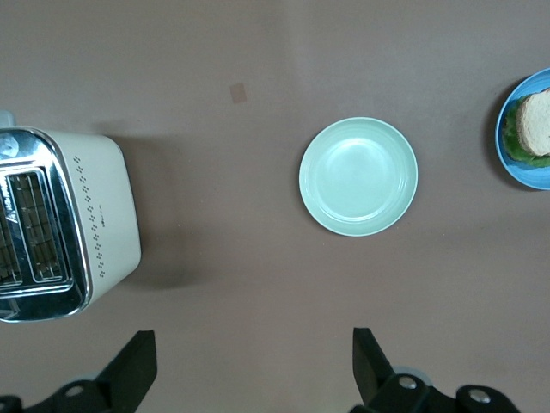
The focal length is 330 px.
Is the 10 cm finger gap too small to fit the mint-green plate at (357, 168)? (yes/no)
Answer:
yes
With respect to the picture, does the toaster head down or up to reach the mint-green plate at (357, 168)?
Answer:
up
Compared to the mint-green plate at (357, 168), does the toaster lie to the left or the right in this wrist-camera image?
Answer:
left
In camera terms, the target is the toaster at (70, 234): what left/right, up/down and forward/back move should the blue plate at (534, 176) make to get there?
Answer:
70.0 cm to the left; 8.8 cm down; 14.6 cm back
